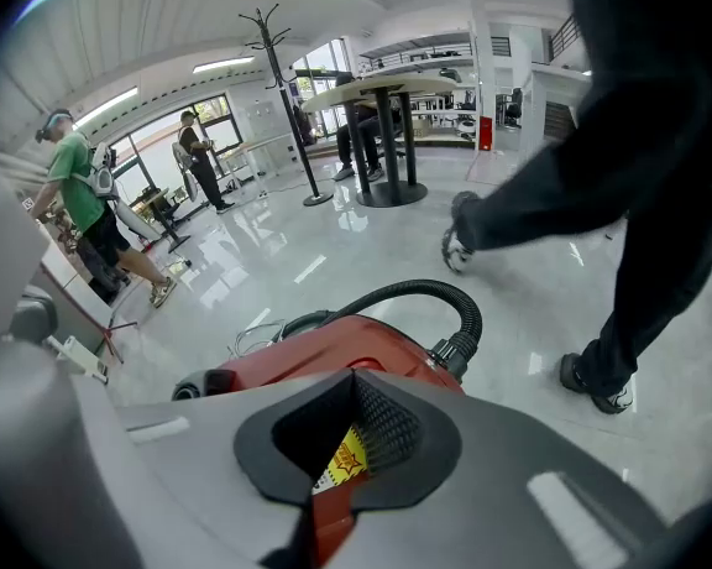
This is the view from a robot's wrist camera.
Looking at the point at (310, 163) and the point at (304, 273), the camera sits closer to the point at (304, 273).
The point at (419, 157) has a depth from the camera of 203.5 cm.
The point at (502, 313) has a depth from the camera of 51.4 cm.
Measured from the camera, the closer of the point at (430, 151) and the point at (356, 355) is the point at (356, 355).
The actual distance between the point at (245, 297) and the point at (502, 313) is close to 108.4 cm.
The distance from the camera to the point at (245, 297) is 85.7 cm.
